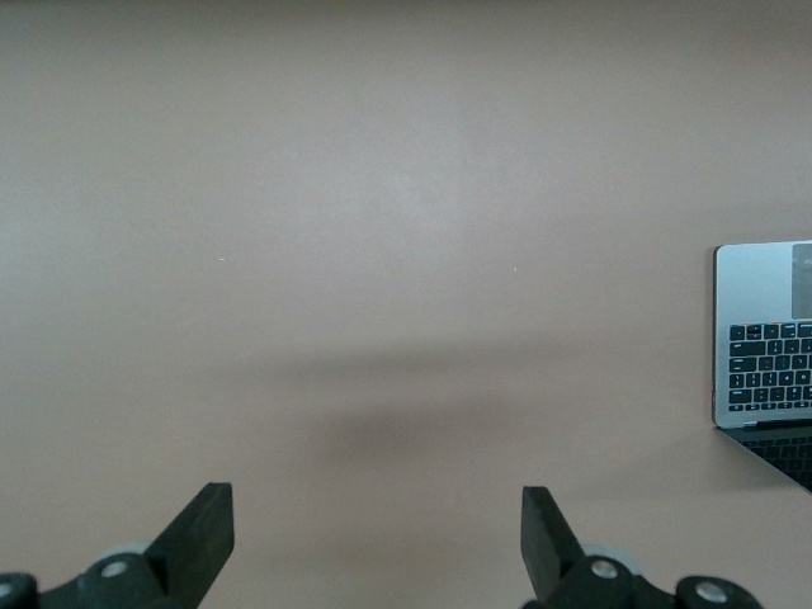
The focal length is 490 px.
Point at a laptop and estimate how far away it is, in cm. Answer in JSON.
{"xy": [763, 294], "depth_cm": 54.7}
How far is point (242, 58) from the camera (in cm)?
52.6
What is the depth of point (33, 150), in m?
0.536
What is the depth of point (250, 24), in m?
0.523
